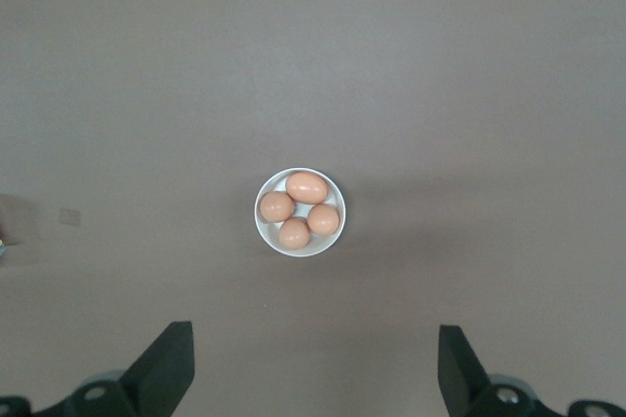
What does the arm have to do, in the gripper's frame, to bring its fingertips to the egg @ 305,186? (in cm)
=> 4.0 cm left, 1.0 cm up and 38.7 cm forward.
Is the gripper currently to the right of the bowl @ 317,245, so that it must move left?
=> Yep.
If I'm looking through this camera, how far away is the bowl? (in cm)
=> The bowl sits about 56.1 cm away.
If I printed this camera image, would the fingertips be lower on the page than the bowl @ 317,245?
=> Yep.
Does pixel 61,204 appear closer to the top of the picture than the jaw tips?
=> Yep.
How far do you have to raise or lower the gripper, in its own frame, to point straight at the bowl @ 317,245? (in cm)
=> The gripper should go 7.0 cm down.
